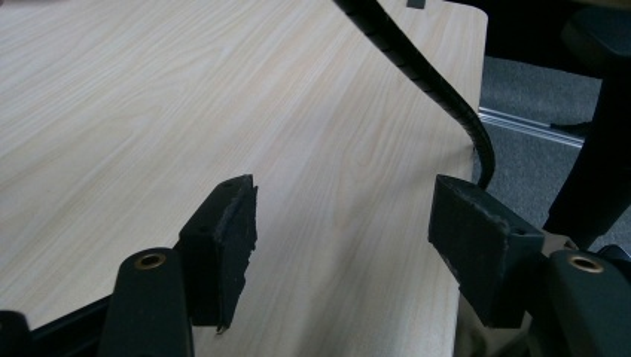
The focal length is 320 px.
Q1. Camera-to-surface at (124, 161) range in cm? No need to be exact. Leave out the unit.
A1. 21

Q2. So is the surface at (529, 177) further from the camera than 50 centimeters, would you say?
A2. Yep

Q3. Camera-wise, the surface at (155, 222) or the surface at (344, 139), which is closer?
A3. surface at (155, 222)

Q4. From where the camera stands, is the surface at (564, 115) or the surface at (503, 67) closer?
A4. surface at (564, 115)

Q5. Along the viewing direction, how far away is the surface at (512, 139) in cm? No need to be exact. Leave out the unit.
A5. 113

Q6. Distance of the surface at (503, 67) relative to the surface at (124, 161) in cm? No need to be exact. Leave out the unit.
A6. 161

